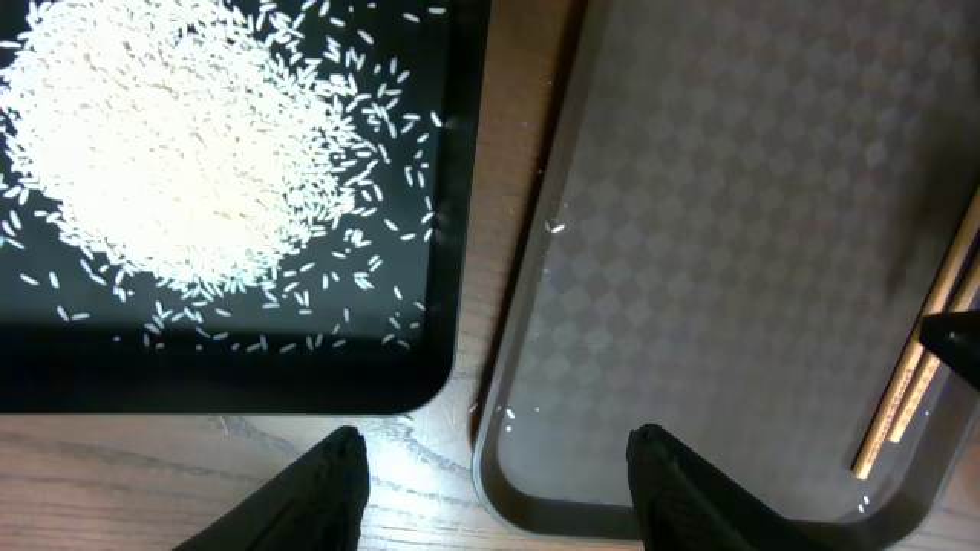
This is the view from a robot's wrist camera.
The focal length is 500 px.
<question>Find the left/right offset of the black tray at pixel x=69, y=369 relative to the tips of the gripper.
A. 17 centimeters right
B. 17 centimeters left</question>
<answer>B.</answer>
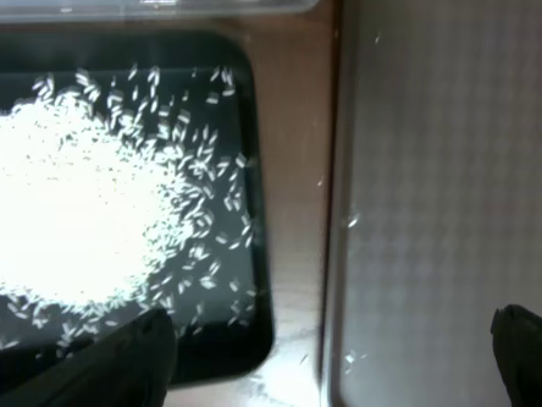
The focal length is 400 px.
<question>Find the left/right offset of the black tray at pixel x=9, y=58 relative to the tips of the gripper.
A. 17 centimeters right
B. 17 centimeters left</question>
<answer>B.</answer>
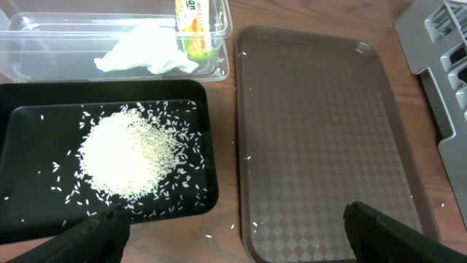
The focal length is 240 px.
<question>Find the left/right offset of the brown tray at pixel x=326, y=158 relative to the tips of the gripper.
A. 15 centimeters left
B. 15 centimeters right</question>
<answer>B.</answer>
